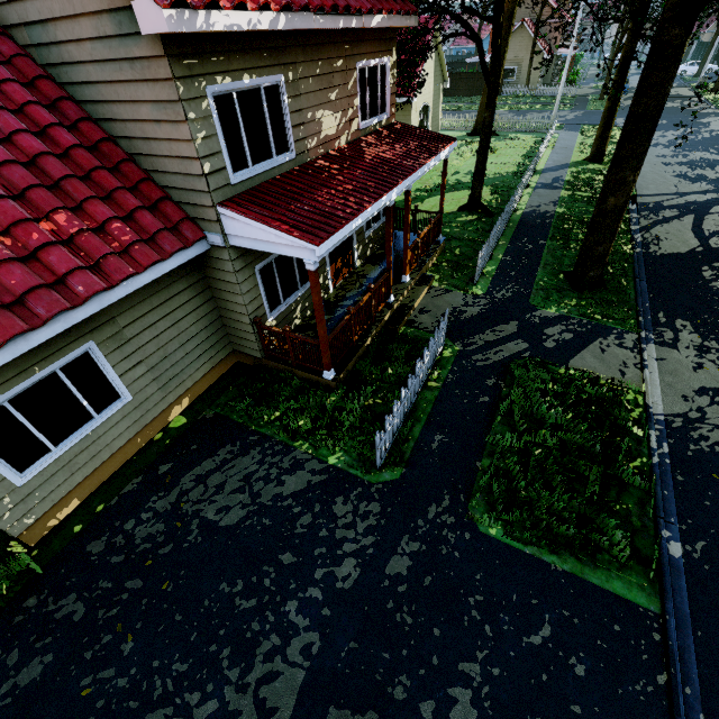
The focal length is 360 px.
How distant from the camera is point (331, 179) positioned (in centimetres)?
760

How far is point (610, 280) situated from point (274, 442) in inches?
441

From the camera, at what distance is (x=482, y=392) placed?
796cm

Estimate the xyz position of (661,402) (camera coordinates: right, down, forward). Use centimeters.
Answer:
(643, 92, 766)

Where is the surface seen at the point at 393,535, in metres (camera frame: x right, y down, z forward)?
(0.55, 2.83, 5.79)

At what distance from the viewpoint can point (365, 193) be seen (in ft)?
23.9

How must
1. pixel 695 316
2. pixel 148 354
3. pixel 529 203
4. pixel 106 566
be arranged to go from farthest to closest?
pixel 529 203 → pixel 695 316 → pixel 148 354 → pixel 106 566

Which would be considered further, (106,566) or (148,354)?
(148,354)

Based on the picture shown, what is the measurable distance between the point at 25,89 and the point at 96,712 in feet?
29.3

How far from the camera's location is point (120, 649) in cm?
478

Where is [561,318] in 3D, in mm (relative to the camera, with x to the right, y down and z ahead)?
(5530, -1125, 9859)

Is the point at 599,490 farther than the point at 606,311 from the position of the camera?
No

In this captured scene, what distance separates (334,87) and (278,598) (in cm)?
1017

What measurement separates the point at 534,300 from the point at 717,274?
6.17 metres

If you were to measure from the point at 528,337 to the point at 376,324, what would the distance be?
394 cm

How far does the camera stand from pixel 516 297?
1071cm

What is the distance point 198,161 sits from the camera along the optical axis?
227 inches

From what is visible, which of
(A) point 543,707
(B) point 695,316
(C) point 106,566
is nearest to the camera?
(A) point 543,707

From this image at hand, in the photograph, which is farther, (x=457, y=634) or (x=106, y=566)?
(x=106, y=566)

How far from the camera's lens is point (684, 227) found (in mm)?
13875

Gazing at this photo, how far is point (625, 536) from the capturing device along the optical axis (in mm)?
5691

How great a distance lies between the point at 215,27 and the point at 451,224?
37.9 feet

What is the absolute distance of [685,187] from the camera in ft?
56.2
